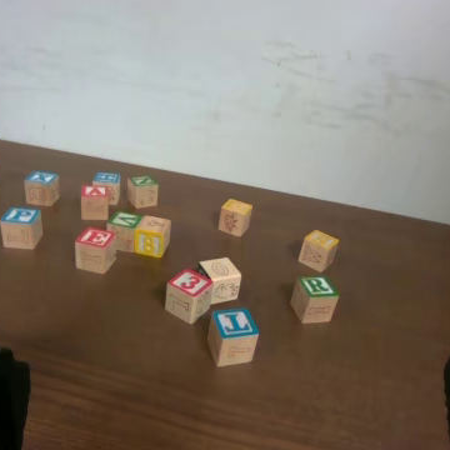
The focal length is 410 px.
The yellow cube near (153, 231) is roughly 4 centimeters across.
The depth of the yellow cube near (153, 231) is 42 centimeters.
